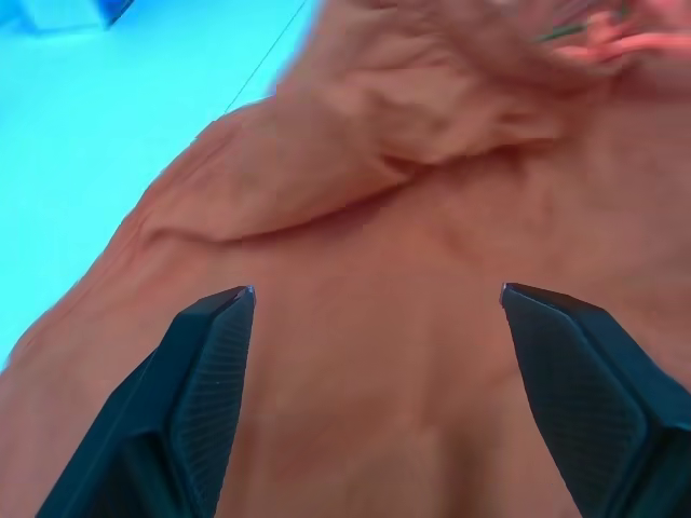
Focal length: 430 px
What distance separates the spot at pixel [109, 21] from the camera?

Its depth is about 49.6 centimeters.

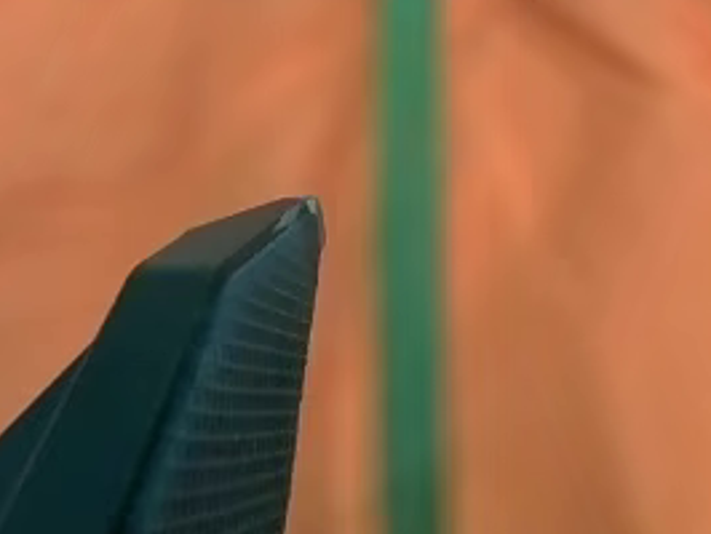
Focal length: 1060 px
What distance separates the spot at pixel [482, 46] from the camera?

Its depth is about 21.5 centimeters.

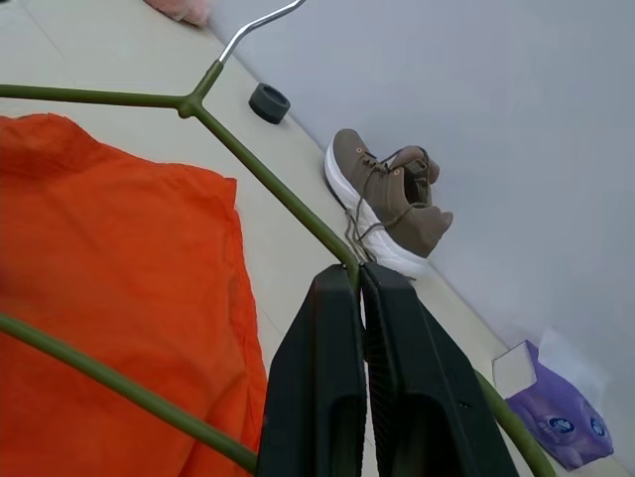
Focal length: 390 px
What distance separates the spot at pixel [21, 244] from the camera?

Its depth is about 23.2 centimeters.

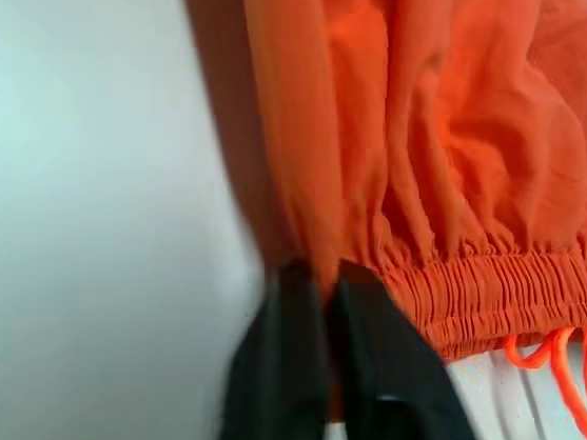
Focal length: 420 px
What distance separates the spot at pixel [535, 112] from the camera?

Its depth is about 13.0 centimeters.

